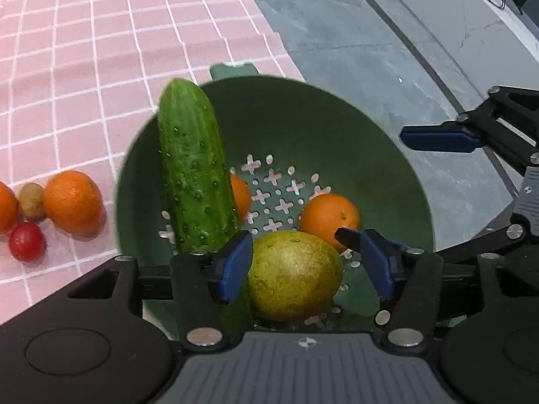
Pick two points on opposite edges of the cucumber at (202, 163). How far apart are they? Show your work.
Actual span ≈ 3.5 cm
Edge pixels: (163, 171), (226, 159)
Span in pixels = √((226 - 163)² + (171 - 159)²) = 64 px
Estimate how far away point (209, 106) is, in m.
0.183
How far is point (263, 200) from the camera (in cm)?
27.3
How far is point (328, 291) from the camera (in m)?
0.196
